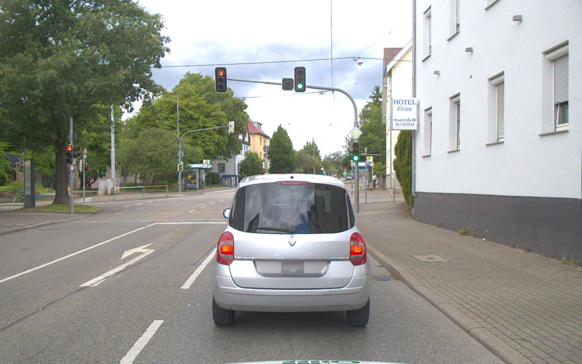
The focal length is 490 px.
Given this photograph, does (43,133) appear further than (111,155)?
No

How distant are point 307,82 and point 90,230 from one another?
10.7 meters

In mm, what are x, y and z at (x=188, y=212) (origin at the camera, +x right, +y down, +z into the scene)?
(-4990, 1500, 22808)

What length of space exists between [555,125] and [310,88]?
13.5 meters

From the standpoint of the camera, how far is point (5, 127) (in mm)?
21755

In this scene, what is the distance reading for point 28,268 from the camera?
8.95 meters

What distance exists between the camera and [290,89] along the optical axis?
21305mm

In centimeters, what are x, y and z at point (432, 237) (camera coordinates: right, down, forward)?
(326, 134, 1172)

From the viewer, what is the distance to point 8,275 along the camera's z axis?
26.8ft

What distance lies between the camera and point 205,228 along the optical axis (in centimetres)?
1541

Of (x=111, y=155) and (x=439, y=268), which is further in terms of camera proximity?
(x=111, y=155)

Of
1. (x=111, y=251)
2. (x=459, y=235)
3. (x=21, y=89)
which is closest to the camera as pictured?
(x=111, y=251)

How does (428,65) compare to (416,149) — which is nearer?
(428,65)

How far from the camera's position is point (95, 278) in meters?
7.76

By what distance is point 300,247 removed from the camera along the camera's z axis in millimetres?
4710

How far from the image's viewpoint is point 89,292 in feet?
21.8

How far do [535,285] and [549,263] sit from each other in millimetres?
1733

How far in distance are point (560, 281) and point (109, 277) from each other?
21.9 ft

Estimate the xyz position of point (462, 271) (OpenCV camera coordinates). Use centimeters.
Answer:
(263, 138, 773)

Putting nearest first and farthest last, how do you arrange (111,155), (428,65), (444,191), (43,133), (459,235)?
(459,235)
(444,191)
(428,65)
(43,133)
(111,155)

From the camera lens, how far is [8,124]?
2206 centimetres

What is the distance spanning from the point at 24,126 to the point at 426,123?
72.4 ft

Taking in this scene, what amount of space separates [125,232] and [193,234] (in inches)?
101
